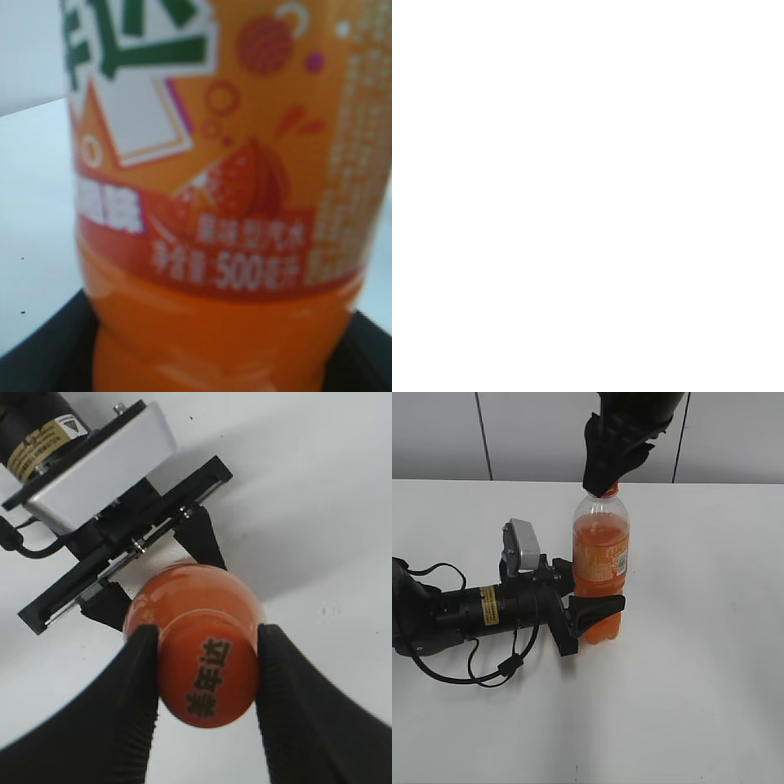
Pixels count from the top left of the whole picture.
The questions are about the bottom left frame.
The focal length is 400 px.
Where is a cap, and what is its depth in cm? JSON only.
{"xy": [207, 674], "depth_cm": 10.9}
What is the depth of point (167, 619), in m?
0.136
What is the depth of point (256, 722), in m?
0.344
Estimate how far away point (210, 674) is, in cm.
10.9
